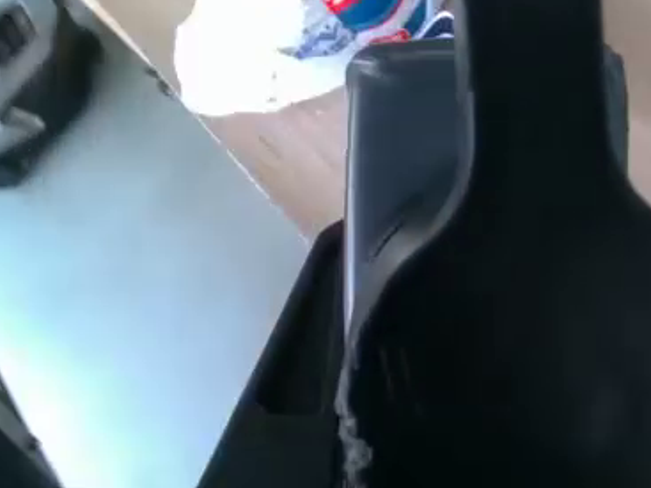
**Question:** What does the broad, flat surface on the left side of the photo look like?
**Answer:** It is a smooth, pale blue-grey surface with a bright glare near the bottom.

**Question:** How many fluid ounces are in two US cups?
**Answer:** Two US cups hold 16 US fluid ounces.

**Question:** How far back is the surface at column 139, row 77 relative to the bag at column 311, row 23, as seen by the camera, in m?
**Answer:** 1.41 metres

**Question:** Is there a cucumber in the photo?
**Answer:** No, there isn't one

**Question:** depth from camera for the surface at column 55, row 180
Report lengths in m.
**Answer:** 1.92 metres

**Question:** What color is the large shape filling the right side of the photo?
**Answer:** Black

